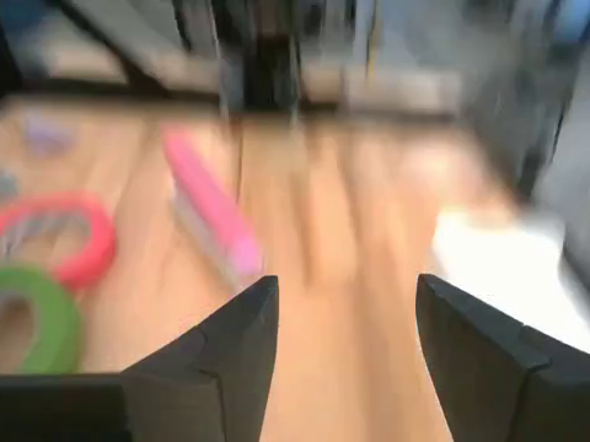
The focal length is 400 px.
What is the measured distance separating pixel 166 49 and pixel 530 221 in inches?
22.59

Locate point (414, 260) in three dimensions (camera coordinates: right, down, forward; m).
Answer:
(0.131, 0.043, 0.428)

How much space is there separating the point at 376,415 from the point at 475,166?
0.385 metres

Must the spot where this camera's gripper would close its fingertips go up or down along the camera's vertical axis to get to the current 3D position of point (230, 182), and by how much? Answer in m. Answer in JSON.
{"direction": "up", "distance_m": 0.066}

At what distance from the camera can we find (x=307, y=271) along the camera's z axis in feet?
1.332

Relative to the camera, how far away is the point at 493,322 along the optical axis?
7.4 cm

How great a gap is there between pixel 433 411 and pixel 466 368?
0.939 ft

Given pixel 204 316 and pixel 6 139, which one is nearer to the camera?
pixel 204 316

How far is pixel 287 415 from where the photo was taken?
31.0 cm

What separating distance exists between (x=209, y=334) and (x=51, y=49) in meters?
0.733

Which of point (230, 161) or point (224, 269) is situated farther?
point (230, 161)

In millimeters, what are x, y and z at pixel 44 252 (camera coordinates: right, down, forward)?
(-241, 30, 395)

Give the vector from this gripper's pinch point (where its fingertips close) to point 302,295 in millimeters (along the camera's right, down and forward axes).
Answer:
(-8, 53, 278)

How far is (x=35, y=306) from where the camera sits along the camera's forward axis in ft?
1.012

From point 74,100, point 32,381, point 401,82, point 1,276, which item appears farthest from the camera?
point 401,82

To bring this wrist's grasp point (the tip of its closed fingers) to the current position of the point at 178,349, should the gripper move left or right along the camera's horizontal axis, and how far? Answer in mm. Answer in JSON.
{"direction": "left", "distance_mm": 35}

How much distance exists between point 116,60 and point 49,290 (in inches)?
16.99

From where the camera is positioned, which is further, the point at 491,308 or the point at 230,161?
the point at 230,161

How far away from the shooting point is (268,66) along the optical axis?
59.8 cm

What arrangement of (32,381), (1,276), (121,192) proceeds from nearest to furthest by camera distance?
(32,381)
(1,276)
(121,192)

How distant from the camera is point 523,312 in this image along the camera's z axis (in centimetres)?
38.7

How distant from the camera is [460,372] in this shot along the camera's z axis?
0.259 ft

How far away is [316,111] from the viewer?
61.5cm

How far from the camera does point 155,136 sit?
0.535 meters

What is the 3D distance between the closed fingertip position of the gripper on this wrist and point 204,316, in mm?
281

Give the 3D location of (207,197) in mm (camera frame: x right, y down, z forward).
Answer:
(-84, -23, 388)

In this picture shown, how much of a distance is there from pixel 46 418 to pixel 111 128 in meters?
0.566
